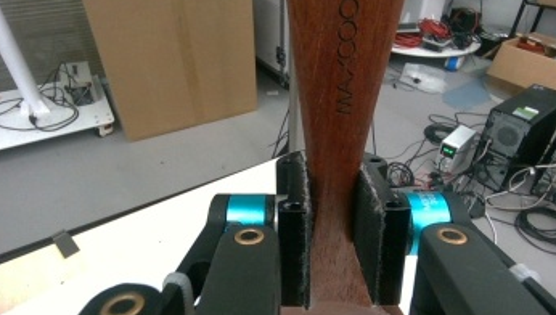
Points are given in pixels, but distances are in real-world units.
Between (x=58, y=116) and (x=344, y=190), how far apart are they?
2.14 metres

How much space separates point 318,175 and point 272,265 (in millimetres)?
35

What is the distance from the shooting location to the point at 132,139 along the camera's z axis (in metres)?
1.84

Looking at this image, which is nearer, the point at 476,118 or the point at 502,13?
the point at 476,118

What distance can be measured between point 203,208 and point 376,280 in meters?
0.50

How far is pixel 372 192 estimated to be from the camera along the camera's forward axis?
81 mm

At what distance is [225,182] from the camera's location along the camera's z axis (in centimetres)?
61.1

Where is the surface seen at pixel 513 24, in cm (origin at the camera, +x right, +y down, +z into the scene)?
(174.1, -98.1, 252.2)

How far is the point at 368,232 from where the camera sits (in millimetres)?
82

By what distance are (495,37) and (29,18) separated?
10.146 ft

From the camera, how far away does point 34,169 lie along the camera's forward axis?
1.66 meters

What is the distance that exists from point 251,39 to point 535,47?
1.83 m

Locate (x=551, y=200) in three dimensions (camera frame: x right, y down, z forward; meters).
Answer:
(1.171, 0.182, 1.429)

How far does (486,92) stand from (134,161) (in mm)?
2229

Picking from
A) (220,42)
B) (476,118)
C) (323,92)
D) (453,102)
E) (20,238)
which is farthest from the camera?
(453,102)

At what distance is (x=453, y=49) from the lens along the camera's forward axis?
2.55 meters

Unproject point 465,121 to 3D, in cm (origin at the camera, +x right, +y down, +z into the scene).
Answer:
(110.0, -21.2, 200.7)

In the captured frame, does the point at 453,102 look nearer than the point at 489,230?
No

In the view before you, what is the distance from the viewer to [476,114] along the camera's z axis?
2.06 m

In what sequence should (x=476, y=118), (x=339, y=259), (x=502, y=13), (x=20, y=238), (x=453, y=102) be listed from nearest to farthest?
(x=339, y=259) → (x=20, y=238) → (x=476, y=118) → (x=453, y=102) → (x=502, y=13)

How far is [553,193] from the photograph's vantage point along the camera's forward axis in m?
1.42

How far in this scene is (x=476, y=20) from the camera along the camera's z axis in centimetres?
274.4

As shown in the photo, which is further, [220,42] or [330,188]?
[220,42]
